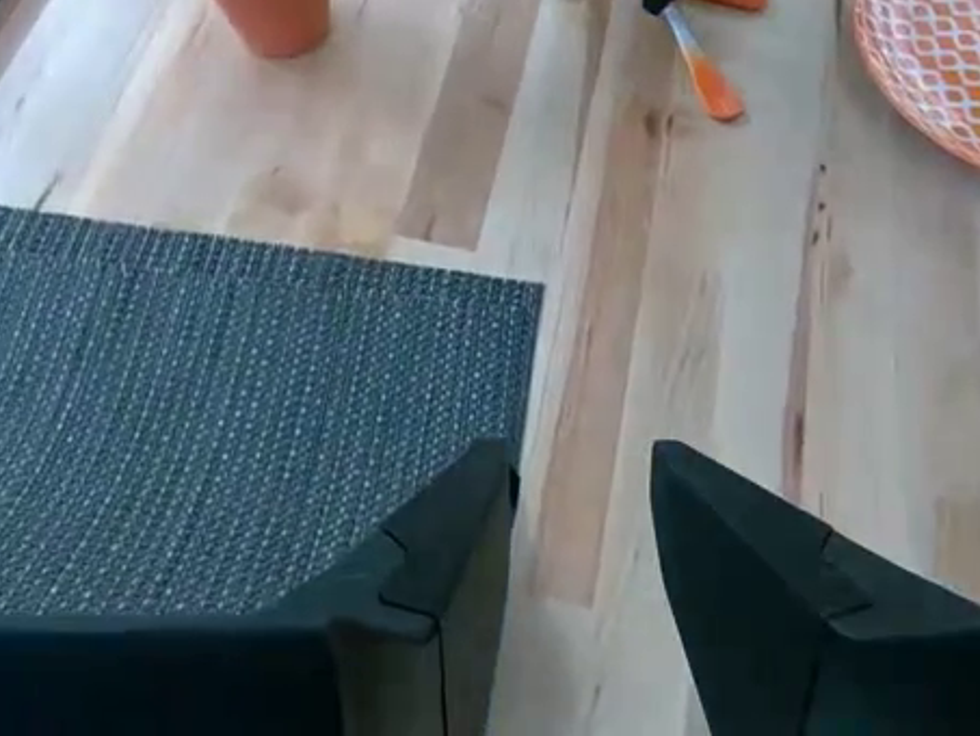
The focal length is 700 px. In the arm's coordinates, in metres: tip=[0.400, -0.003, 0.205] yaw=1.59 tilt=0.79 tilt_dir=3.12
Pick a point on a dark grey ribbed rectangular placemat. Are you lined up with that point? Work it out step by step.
Dark grey ribbed rectangular placemat: at (135, 410)
Going straight down, the gripper lands at: (521, 605)
Gap right in the picture ≈ -0.177 m
Gap up in the picture ≈ 0.083 m
Picture right, in the arm's axes = (cos(yaw), sin(yaw)) = (cos(1.59), sin(1.59)) = (-0.019, 1.000)
Picture up, in the arm's axes = (-sin(yaw), cos(yaw)) = (-1.000, -0.019)
Move = gap right × picture right + gap up × picture up = -0.177 × (-0.019, 1.000) + 0.083 × (-1.000, -0.019) = (-0.080, -0.179) m
New position = tip + move = (0.400, -0.003) + (-0.080, -0.179) = (0.320, -0.182) m
Length of the move = √((-0.080)² + (-0.179)²) = 0.196 m
Lined up (within 0.02 m)? 0.196 ≥ 0.02, so no
